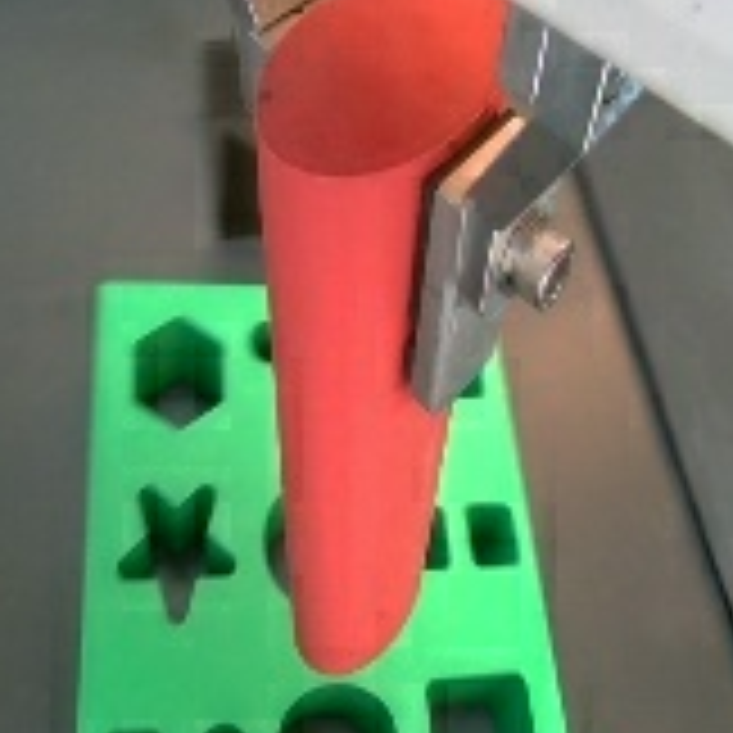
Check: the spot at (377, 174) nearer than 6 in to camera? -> Yes.
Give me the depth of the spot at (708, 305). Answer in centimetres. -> 49.8 cm.
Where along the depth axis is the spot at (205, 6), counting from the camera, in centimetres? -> 57.1 cm.
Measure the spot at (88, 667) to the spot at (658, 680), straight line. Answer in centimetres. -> 32.0 cm.
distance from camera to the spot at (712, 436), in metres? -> 0.474 m.
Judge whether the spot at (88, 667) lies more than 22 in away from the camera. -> No.
